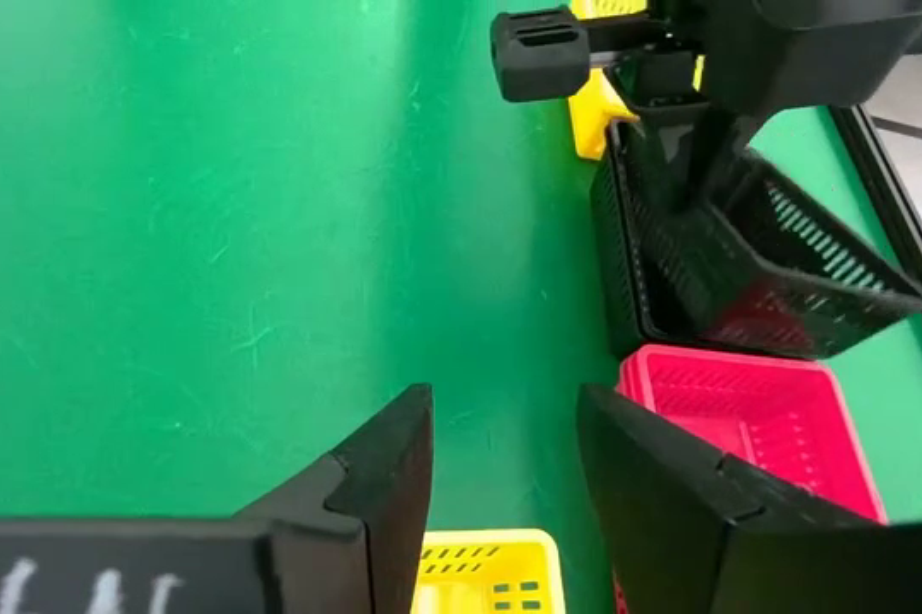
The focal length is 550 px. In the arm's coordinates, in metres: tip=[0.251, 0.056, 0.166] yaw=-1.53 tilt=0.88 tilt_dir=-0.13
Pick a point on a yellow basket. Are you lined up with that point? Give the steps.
Yellow basket: at (489, 570)
Spot straight below the gripper: (403, 523)
Error right in the picture ≈ 0.034 m
Error up in the picture ≈ -0.021 m
Picture right, in the arm's axes = (cos(yaw), sin(yaw)) = (cos(-1.53), sin(-1.53)) = (0.041, -0.999)
Picture up, in the arm's axes = (-sin(yaw), cos(yaw)) = (0.999, 0.041)
Move = error right × picture right + error up × picture up = 0.034 × (0.041, -0.999) + (-0.021) × (0.999, 0.041) = (-0.020, -0.035) m
Target = tip + move = (0.251, 0.056) + (-0.020, -0.035) = (0.231, 0.021) m
Length of the move = √((-0.020)² + (-0.035)²) = 0.040 m
Lined up (within 0.02 m)? 0.040 ≥ 0.02, so no
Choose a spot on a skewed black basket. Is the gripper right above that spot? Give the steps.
Skewed black basket: at (787, 290)
Spot straight below the gripper: (403, 523)
Error right in the picture ≈ 0.151 m
Error up in the picture ≈ 0.085 m
Picture right, in the arm's axes = (cos(yaw), sin(yaw)) = (cos(-1.53), sin(-1.53)) = (0.041, -0.999)
Picture up, in the arm's axes = (-sin(yaw), cos(yaw)) = (0.999, 0.041)
Move = error right × picture right + error up × picture up = 0.151 × (0.041, -0.999) + 0.085 × (0.999, 0.041) = (0.091, -0.147) m
Target = tip + move = (0.251, 0.056) + (0.091, -0.147) = (0.342, -0.091) m
Length of the move = √(0.091² + (-0.147)²) = 0.173 m
Lined up (within 0.02 m)? 0.173 ≥ 0.02, so no
